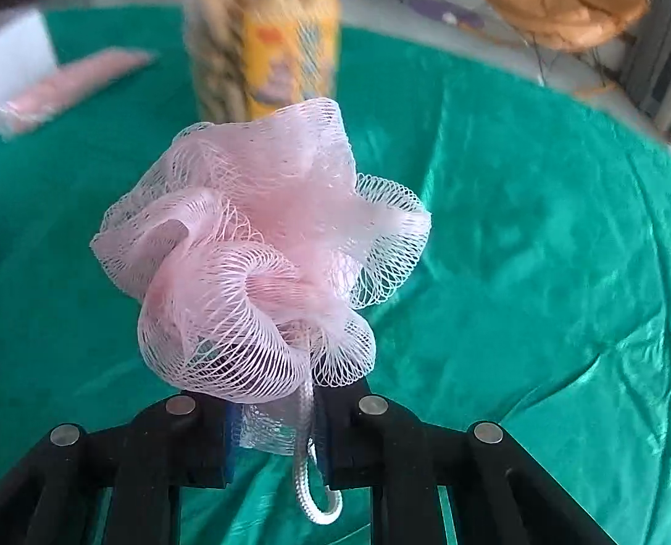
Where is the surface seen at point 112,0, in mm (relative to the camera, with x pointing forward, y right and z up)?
(1905, -1571, 2005)

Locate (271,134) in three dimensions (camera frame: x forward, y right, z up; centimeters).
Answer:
(9.7, -1.7, 3.7)

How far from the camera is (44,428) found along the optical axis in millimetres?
158

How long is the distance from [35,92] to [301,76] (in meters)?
0.316

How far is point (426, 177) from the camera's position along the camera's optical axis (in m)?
0.293

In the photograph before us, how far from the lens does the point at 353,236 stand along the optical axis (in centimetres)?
9.8

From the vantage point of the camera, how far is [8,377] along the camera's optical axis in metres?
0.168

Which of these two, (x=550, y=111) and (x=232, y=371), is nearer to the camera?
(x=232, y=371)

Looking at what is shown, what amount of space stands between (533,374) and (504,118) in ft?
0.902

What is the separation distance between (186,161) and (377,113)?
10.97 inches

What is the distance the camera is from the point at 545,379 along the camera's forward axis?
0.210 m

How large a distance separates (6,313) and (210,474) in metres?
0.237

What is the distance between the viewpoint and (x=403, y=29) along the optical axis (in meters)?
1.692

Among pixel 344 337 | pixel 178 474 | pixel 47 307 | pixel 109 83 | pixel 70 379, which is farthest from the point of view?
pixel 109 83

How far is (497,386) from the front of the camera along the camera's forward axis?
0.207 meters

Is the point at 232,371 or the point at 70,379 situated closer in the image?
the point at 232,371

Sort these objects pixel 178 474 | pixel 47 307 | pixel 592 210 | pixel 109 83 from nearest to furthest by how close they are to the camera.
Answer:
pixel 178 474 → pixel 47 307 → pixel 592 210 → pixel 109 83

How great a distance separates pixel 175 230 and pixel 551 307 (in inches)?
9.81

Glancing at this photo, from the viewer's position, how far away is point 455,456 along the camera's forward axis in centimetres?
7.3

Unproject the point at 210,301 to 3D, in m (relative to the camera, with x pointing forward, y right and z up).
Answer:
(0.077, -0.026, -0.006)

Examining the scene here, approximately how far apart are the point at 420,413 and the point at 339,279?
13.4 cm

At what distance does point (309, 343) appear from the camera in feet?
0.297

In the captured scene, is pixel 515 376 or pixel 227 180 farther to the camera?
pixel 515 376
